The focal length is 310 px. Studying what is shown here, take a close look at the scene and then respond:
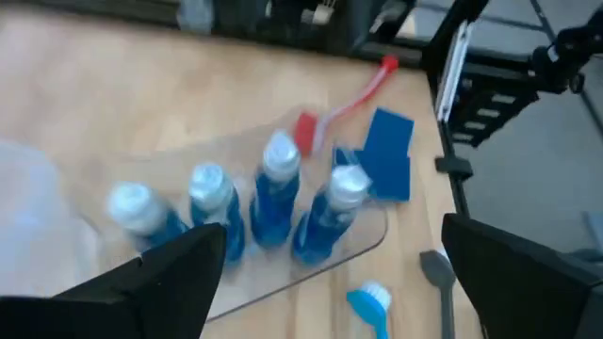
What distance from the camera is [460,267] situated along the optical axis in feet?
0.317

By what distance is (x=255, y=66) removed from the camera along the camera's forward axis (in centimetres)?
50.2

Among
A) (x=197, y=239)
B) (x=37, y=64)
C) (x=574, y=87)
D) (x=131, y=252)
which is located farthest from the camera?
(x=574, y=87)

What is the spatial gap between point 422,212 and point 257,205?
24.5 centimetres

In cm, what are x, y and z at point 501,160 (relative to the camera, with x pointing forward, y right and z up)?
(152.8, 100.0, 6.3)

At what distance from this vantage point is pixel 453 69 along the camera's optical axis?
498mm

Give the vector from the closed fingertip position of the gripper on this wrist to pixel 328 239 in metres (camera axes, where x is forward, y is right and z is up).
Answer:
(0.173, 0.012, -0.043)

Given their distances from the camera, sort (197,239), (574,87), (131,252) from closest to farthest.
(197,239)
(131,252)
(574,87)

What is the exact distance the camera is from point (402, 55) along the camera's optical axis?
1.802 ft

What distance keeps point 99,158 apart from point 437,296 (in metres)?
0.454

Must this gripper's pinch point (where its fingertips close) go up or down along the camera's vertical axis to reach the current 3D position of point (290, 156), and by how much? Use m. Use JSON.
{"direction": "up", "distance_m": 0.032}

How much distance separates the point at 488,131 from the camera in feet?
2.212

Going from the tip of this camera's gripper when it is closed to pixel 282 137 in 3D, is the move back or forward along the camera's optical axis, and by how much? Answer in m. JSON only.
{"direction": "forward", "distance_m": 0.135}

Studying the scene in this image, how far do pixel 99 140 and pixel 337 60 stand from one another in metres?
0.390

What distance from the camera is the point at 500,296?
79 mm

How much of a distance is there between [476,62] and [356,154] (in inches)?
13.58

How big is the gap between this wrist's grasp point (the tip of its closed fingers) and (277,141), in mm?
144

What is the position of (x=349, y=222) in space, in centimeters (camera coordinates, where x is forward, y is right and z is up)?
(26.2, 3.9, -4.3)

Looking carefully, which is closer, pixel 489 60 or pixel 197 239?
pixel 197 239

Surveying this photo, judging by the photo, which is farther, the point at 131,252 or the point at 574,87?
the point at 574,87

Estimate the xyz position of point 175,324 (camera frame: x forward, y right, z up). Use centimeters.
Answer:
(7.3, -3.1, -3.7)

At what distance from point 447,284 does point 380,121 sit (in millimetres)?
245

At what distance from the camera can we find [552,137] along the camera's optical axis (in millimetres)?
1665

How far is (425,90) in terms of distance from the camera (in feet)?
1.759

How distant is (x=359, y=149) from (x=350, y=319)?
0.225m

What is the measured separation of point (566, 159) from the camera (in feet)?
5.248

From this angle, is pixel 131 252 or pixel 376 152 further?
pixel 376 152
